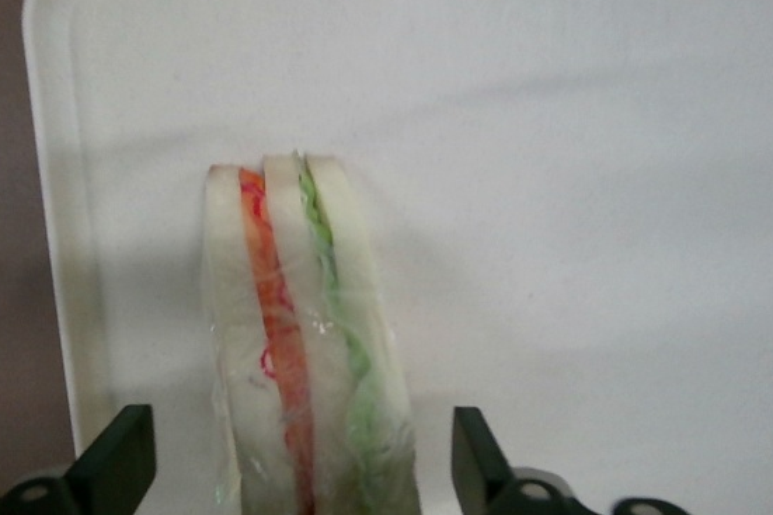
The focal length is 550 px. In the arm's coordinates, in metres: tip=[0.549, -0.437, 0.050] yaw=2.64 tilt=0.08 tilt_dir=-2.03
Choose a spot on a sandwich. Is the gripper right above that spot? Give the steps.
Sandwich: pixel (309, 365)
Going straight down, the gripper lands at: (307, 418)
Offset right in the image: about 0.001 m
Offset up in the image: about 0.020 m
Image right, in the arm's axes = (cos(yaw), sin(yaw)) = (cos(2.64), sin(2.64)) = (-0.877, 0.481)
Image up, in the arm's axes = (-sin(yaw), cos(yaw)) = (-0.481, -0.877)
Move = offset right * image right + offset up * image up = 0.001 * (-0.877, 0.481) + 0.020 * (-0.481, -0.877) = (-0.010, -0.017) m
Target = tip + move = (0.549, -0.437) + (-0.010, -0.017) = (0.539, -0.454) m
Length of the move = sqrt((-0.010)^2 + (-0.017)^2) = 0.01972 m
Lined up (within 0.02 m)? 0.01972 < 0.02, so yes
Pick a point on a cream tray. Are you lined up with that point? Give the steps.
Cream tray: pixel (568, 111)
Going straight down, the gripper lands at: (307, 418)
Offset right in the image: about 0.095 m
Offset up in the image: about 0.098 m
Image right, in the arm's axes = (cos(yaw), sin(yaw)) = (cos(2.64), sin(2.64)) = (-0.877, 0.481)
Image up, in the arm's axes = (-sin(yaw), cos(yaw)) = (-0.481, -0.877)
Move = offset right * image right + offset up * image up = 0.095 * (-0.877, 0.481) + 0.098 * (-0.481, -0.877) = (-0.130, -0.040) m
Target = tip + move = (0.549, -0.437) + (-0.130, -0.040) = (0.419, -0.477) m
Length of the move = sqrt((-0.130)^2 + (-0.040)^2) = 0.136 m
Lined up (within 0.02 m)? 0.136 >= 0.02, so no
